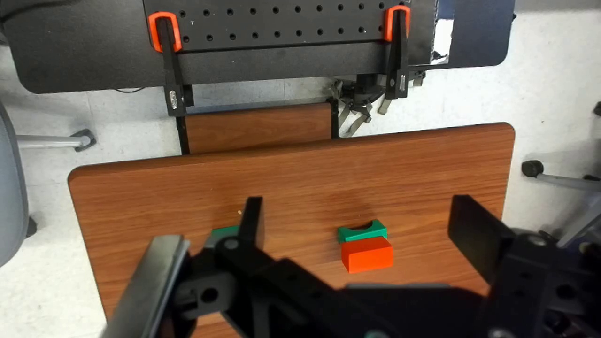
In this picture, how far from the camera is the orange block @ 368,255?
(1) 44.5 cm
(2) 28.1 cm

(1)

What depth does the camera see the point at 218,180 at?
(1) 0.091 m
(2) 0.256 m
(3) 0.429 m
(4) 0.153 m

(3)

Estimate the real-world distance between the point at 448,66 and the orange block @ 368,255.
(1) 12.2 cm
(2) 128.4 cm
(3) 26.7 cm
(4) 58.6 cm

(3)

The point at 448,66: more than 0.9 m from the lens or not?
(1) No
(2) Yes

(1)

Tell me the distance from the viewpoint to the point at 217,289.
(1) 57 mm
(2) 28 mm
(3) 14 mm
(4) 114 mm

(4)

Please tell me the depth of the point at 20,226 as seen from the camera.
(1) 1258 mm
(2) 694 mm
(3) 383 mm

(2)

